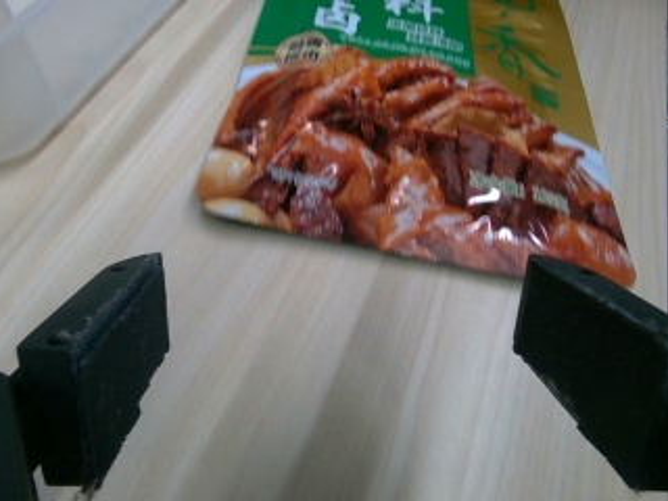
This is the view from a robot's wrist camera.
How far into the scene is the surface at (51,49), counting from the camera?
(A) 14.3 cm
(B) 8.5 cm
A
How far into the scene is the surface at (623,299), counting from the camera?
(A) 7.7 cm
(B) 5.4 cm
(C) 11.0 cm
A
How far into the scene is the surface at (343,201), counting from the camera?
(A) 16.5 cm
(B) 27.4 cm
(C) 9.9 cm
A
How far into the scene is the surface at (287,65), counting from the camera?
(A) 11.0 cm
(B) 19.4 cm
B
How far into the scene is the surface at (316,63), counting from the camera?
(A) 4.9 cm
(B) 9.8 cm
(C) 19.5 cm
C
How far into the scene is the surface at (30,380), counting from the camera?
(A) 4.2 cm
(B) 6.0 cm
B
